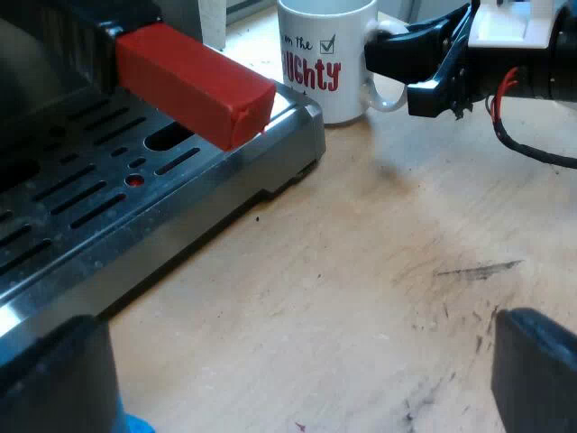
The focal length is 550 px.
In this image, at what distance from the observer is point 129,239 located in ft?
0.97

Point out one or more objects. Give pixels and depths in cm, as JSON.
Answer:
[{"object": "white mug", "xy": [320, 63], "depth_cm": 43.8}, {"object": "wooden tabletop", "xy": [379, 271], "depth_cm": 37.2}]

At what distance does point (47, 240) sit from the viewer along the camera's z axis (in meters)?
0.28

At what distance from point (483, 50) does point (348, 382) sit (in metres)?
0.21

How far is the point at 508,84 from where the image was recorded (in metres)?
0.34

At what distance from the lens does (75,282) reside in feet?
0.90

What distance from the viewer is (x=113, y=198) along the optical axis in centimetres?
31.1

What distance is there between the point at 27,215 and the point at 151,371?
0.351 feet

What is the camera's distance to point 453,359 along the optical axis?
0.33 meters

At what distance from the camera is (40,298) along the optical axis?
262mm

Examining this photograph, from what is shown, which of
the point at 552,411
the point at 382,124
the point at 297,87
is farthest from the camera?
the point at 382,124

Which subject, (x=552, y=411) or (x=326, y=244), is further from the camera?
(x=326, y=244)

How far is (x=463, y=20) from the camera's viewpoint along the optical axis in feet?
1.22

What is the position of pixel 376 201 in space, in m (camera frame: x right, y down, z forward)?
(0.062, -0.022, 0.423)

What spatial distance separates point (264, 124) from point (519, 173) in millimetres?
370

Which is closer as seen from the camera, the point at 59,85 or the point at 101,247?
the point at 101,247

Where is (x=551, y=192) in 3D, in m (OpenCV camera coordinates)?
(0.211, -0.031, 0.456)

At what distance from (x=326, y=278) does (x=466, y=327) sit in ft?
0.31
